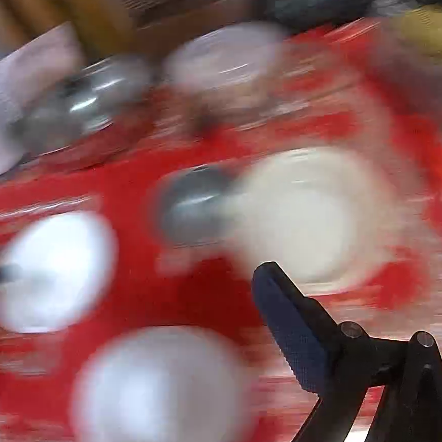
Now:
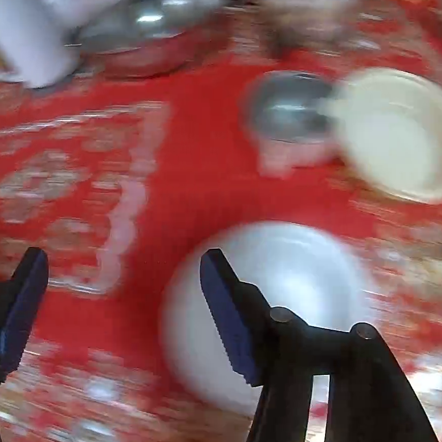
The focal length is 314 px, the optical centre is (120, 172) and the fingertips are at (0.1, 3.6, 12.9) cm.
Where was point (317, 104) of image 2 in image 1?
[215, 201]
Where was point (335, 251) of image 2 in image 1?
[212, 355]
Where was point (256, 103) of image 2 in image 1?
[161, 205]
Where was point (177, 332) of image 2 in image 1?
[94, 411]
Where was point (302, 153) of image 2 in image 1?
[203, 252]
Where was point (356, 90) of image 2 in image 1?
[256, 181]
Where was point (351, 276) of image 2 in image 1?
[225, 376]
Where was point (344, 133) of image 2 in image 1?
[243, 227]
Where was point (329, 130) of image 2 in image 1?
[227, 228]
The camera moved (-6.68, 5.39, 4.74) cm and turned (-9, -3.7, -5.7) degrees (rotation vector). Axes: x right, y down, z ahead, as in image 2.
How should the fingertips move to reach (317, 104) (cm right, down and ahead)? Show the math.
Same point in image 1: (215, 201)
Lens distortion: too large to triangulate
Estimated depth ≈ 27.2 cm
Right of the camera ≈ 20.3 cm
Down from the camera ≈ -7.0 cm
Offset = (right, down, depth) − fingertips = (20.3, -7.0, 27.2) − (0.1, 3.6, 12.9) = (20.2, -10.6, 14.3) cm
Between the fingers? no
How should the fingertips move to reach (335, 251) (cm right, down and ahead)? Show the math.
Same point in image 1: (212, 355)
Lens distortion: too large to triangulate
Estimated depth ≈ 16.6 cm
Right of the camera ≈ 14.2 cm
Down from the camera ≈ 5.2 cm
Offset = (right, down, depth) − fingertips = (14.2, 5.2, 16.6) − (0.1, 3.6, 12.9) = (14.1, 1.6, 3.7) cm
Between the fingers? no
